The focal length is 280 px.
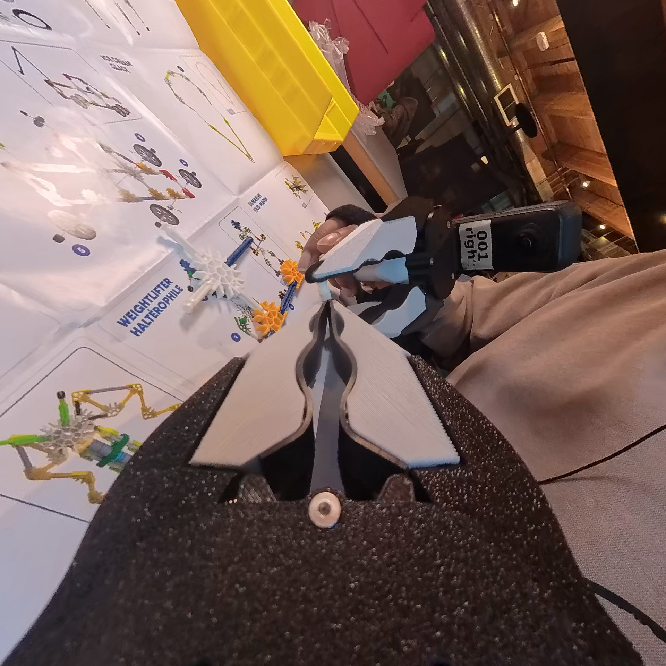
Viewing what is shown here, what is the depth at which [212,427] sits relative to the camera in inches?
2.83

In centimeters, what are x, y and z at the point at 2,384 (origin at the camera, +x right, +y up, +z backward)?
(-11.7, -1.8, -9.9)

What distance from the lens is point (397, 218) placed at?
0.19 meters

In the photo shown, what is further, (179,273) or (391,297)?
(391,297)

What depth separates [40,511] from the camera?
0.302ft

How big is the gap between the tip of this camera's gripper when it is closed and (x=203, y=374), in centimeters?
8.3

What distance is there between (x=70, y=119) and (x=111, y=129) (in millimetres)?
24

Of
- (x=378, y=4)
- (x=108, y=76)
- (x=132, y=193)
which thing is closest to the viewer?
(x=132, y=193)

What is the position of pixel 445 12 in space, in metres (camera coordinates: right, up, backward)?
(1.689, 4.821, -4.205)

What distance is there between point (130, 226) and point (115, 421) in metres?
0.12

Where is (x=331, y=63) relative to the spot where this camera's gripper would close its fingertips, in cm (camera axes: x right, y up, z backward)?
(-0.3, 48.7, -36.7)

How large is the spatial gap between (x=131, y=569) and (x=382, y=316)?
16.0 cm

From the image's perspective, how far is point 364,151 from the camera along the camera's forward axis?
60.5 centimetres

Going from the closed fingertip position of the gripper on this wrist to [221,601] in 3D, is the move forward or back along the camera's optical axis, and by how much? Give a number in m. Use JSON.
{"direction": "back", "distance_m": 0.111}

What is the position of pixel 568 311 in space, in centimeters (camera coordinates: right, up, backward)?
(23.5, 2.1, -28.0)

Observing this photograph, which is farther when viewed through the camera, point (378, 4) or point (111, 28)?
point (378, 4)

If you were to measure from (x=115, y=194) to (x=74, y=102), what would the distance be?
72 millimetres

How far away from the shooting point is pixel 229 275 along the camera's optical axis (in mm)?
203

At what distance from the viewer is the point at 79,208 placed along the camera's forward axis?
14.9 cm

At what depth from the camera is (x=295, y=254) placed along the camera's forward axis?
0.30 m

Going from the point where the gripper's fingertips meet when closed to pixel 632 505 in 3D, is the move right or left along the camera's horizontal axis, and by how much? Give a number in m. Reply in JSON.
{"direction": "right", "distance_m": 0.183}

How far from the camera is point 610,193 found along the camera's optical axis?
4.45 meters

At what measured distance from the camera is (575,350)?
0.25 metres

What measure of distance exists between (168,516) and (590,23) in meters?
4.69

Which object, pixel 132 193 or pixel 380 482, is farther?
pixel 132 193

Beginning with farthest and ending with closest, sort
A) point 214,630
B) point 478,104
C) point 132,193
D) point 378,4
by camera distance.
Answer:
point 478,104 → point 378,4 → point 132,193 → point 214,630

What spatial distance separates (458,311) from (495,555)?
376 millimetres
